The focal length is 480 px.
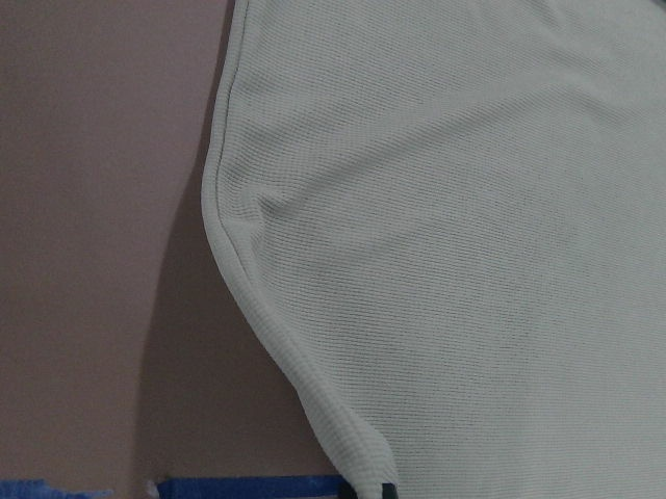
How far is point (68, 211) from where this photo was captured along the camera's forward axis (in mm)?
195

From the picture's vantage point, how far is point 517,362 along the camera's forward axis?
28.8cm

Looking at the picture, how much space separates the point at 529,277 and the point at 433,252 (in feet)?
0.236

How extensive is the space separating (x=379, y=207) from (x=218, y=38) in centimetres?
11.3

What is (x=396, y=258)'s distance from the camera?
0.258 m

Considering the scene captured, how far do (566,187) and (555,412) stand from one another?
0.468ft

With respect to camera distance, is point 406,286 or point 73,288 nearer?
point 73,288

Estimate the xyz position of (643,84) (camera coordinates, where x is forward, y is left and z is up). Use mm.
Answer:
(355, -229, 124)

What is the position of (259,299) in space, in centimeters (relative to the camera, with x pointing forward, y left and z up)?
(19.6, 3.0, -1.9)

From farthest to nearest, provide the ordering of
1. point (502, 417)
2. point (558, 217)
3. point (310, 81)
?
point (558, 217)
point (502, 417)
point (310, 81)

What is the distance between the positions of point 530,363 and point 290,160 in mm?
188

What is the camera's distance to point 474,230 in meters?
0.280

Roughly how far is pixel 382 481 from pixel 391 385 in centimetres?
10.1

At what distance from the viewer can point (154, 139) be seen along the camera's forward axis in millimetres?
211

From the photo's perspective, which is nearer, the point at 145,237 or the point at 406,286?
the point at 145,237

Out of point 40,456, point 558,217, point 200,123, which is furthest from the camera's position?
point 558,217

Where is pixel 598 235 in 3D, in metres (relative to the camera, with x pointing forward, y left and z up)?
(0.327, -0.179, 0.011)

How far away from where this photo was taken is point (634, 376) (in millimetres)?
333

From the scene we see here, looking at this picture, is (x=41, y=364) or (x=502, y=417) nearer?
(x=41, y=364)

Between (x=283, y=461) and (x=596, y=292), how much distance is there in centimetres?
23.2

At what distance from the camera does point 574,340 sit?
1.019 feet

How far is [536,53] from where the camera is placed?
12.17 inches

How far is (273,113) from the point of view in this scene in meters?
0.231
